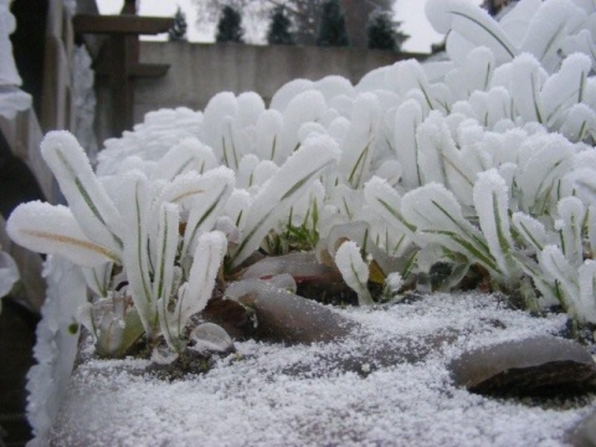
Operator: Next: the weathered wood plank located at 121,24 or pixel 338,365, which is closer to the camera? Reply in plain English.
Robot: For the weathered wood plank located at 121,24 versus pixel 338,365, closer to the camera is pixel 338,365.
Operator: how about pixel 548,13, is it farther than 300 centimetres from the camera
Robot: No
Operator: I'd like the distance from the camera to pixel 441,332. Report lengths in cm. Reply in plain English.
Robot: Relative to the camera, pixel 441,332 sits at a depth of 151 centimetres.
